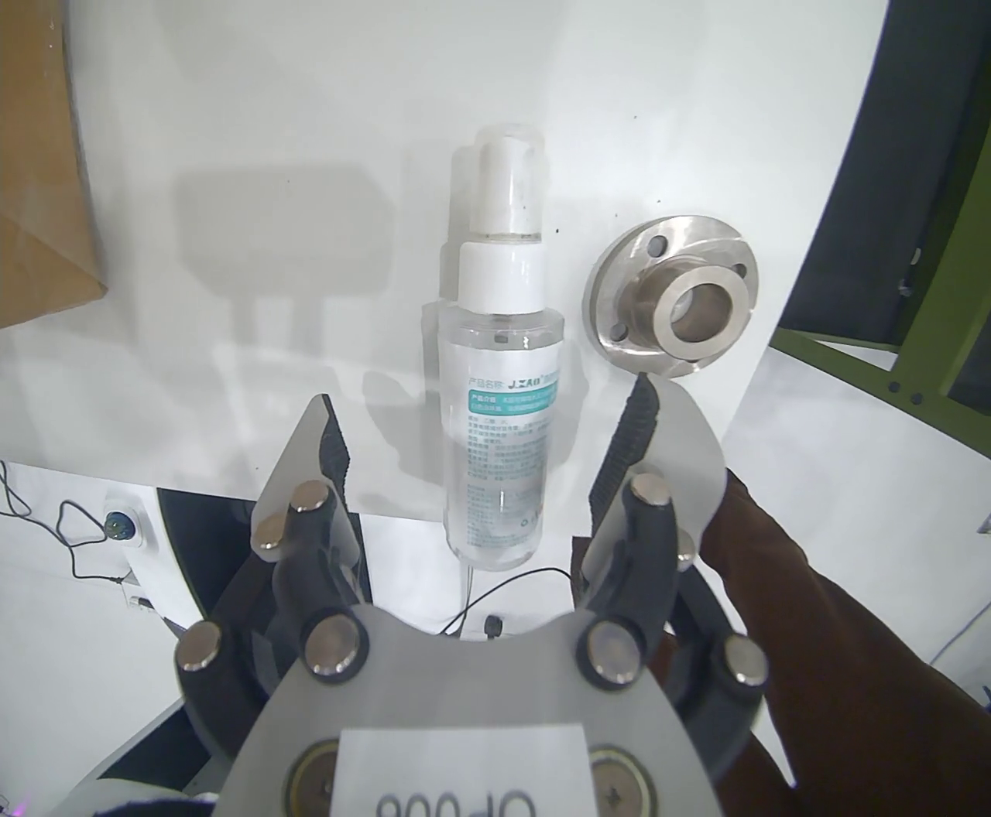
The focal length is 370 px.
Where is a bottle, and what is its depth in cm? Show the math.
Position in the image: (500, 339)
Edges: (439, 348), (560, 348)
Apparent size = 560 − 439 = 121 px
Physical size ≈ 3.6 cm
Depth = focal length × physical size ÷ apparent size = 370 × 3.6 ÷ 121 = 11.0 cm
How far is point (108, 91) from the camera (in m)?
0.108
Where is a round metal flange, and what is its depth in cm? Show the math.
Position in the image: (672, 293)
Edges: (588, 283), (754, 305)
Apparent size = √((754 − 588)² + (305 − 283)²) = 167 px
Physical size ≈ 5.3 cm
Depth = focal length × physical size ÷ apparent size = 370 × 5.3 ÷ 167 = 11.7 cm
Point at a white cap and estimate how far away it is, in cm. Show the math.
Position in the image: (504, 254)
Edges: (470, 219), (541, 219)
Apparent size = 541 − 470 = 71 px
Physical size ≈ 2.0 cm
Depth = focal length × physical size ÷ apparent size = 370 × 2.0 ÷ 71 = 10.4 cm
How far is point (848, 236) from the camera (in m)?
0.475
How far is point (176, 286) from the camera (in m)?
0.135
